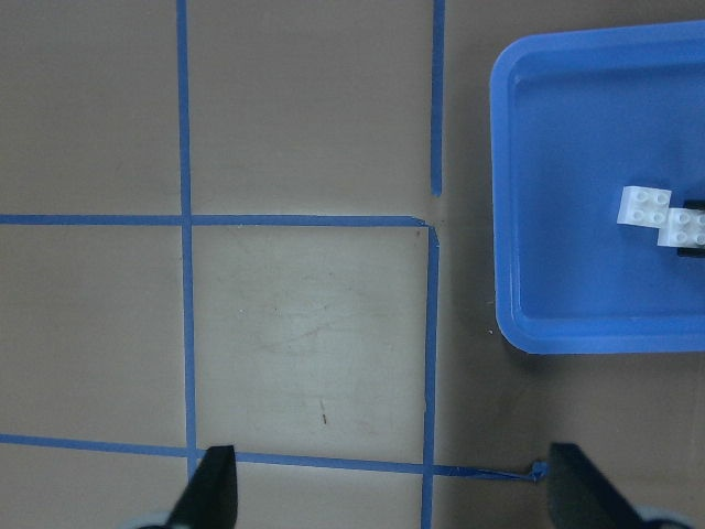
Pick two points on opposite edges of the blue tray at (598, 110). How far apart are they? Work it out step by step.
Actual span ≈ 26.3 cm
Edge pixels: (598, 30), (598, 352)
Span in the image = 352 − 30 = 322 px
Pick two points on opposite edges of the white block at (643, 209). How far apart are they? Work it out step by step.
Actual span ≈ 3.1 cm
Edge pixels: (641, 225), (646, 188)
Span in the image = √((646 − 641)² + (225 − 188)²) = 37 px
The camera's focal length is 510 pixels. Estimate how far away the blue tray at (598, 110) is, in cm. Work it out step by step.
Distance from the camera = focal length × actual span ÷ span in the image = 510 × 26.3 ÷ 322 = 41.7 cm
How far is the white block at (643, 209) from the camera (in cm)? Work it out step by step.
Distance from the camera = focal length × actual span ÷ span in the image = 510 × 3.1 ÷ 37 = 42.7 cm
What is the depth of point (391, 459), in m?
0.500
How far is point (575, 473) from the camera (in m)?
0.127
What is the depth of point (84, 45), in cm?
49.7
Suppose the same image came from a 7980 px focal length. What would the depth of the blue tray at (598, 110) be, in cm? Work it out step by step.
Distance from the camera = focal length × actual span ÷ span in the image = 7980 × 26.3 ÷ 322 = 651.8 cm
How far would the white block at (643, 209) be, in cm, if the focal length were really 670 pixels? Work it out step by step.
Distance from the camera = focal length × actual span ÷ span in the image = 670 × 3.1 ÷ 37 = 56.1 cm
